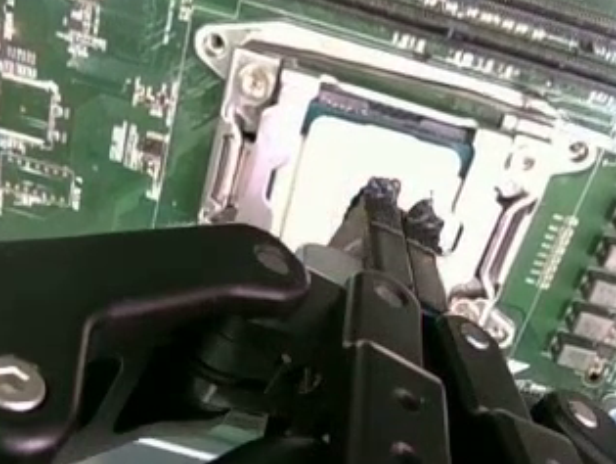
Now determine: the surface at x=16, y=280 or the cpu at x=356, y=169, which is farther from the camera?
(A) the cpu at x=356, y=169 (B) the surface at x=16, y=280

(A) the cpu at x=356, y=169

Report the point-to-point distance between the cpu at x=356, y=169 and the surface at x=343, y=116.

0.5 inches.

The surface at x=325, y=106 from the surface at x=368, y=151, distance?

0.6 inches.

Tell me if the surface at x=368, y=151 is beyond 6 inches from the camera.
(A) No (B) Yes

(B) Yes

